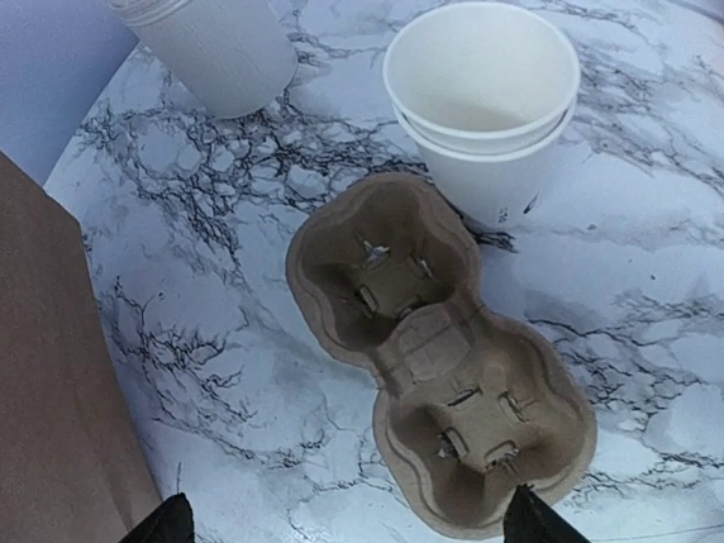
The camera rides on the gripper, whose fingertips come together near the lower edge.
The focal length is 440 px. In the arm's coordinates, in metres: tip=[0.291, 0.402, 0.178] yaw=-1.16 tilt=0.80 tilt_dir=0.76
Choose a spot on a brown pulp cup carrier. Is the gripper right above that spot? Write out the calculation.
Brown pulp cup carrier: at (480, 414)
Spot straight below the gripper: (430, 467)
Offset right in the picture ≈ 0.026 m
Offset up in the picture ≈ 0.027 m
Picture right, in the arm's axes = (cos(yaw), sin(yaw)) = (cos(-1.16), sin(-1.16)) = (0.399, -0.917)
Picture up, in the arm's axes = (-sin(yaw), cos(yaw)) = (0.917, 0.399)
Move = offset right × picture right + offset up × picture up = 0.026 × (0.399, -0.917) + 0.027 × (0.917, 0.399) = (0.035, -0.013) m
New position = tip + move = (0.291, 0.402) + (0.035, -0.013) = (0.326, 0.389) m
Length of the move = √(0.035² + (-0.013)²) = 0.037 m
Lined up (within 0.02 m)? 0.037 ≥ 0.02, so no
